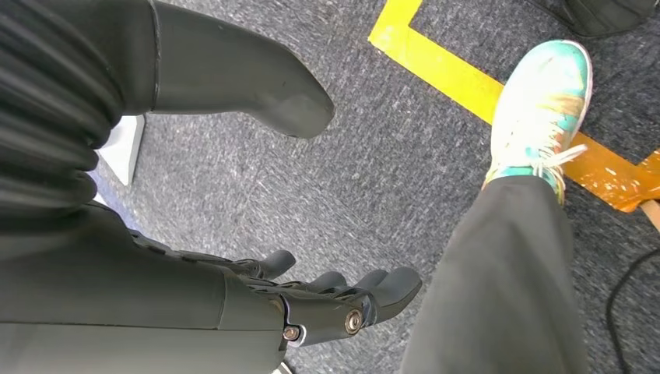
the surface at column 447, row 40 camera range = 59 centimetres
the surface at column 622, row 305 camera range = 55 centimetres
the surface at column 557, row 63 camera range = 47 centimetres
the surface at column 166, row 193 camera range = 116 centimetres
